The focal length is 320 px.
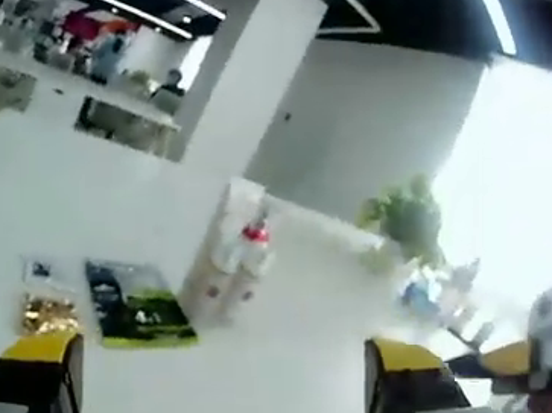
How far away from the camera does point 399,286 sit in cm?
106.9

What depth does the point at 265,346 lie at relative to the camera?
407 mm

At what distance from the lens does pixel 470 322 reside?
98.5cm

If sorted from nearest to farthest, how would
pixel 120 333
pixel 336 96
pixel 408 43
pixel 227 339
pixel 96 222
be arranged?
pixel 120 333 → pixel 227 339 → pixel 96 222 → pixel 408 43 → pixel 336 96

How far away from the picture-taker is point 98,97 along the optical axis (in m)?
1.933

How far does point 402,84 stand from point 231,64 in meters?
1.644

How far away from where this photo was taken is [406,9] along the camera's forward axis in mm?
2455

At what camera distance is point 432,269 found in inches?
43.89

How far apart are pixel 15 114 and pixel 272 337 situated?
0.962 metres

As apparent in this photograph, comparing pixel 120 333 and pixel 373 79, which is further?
pixel 373 79

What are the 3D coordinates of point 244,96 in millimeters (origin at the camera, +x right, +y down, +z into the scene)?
(-272, -995, 2785)

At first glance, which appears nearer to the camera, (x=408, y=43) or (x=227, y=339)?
(x=227, y=339)

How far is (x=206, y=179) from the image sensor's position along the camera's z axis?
1126 mm

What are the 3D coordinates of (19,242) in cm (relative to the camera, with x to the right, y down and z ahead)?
(-32.2, 5.0, 31.1)

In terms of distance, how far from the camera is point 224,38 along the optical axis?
2.731 meters

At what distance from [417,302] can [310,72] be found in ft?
11.014

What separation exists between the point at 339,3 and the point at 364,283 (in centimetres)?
308.0

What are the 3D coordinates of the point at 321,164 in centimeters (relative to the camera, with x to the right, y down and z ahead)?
(47.1, -42.0, 325.6)

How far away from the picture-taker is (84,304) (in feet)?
0.978

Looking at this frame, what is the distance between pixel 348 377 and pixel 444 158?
2490mm

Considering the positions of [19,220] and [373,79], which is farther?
[373,79]

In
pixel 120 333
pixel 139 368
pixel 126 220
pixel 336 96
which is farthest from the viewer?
pixel 336 96

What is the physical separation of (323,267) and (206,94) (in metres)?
2.297
